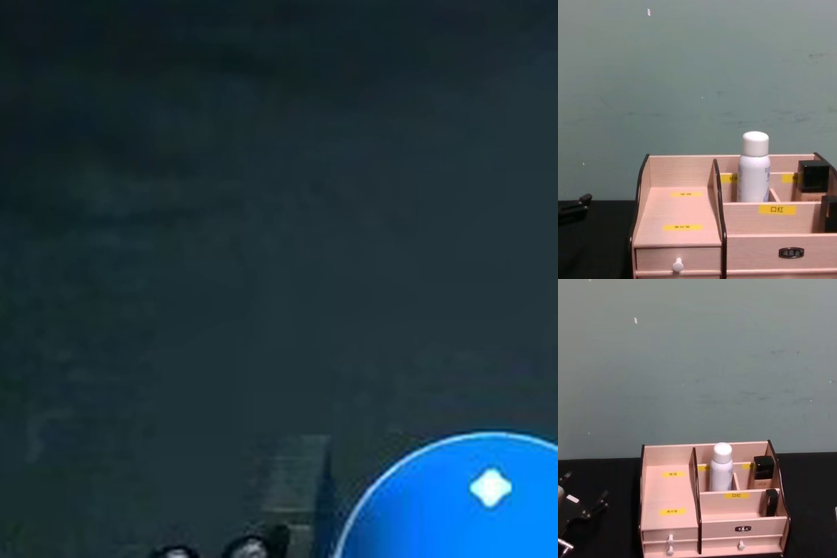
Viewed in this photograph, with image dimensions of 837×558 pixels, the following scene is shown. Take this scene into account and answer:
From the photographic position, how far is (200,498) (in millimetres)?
274

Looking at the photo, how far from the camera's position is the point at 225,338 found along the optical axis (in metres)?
0.303

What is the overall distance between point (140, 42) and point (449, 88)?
0.116 m

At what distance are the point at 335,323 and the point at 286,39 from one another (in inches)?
5.03

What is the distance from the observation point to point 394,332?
11.51 inches

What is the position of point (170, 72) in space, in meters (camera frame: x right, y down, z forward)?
(-0.036, -0.071, 0.379)

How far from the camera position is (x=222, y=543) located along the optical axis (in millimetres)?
266

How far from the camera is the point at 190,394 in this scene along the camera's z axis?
29.3 cm

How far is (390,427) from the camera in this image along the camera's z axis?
0.902 ft

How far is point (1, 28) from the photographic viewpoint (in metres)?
0.411

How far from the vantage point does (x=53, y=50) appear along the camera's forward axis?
398 millimetres

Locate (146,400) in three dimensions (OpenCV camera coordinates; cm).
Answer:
(-3.2, 3.0, 29.5)

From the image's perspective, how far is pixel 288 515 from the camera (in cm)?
15.3

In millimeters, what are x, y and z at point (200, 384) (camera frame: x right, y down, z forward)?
(-19, 27, 295)

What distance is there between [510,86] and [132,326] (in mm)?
140

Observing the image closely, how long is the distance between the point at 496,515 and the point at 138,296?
5.91 inches

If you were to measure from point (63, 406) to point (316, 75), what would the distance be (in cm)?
13.6
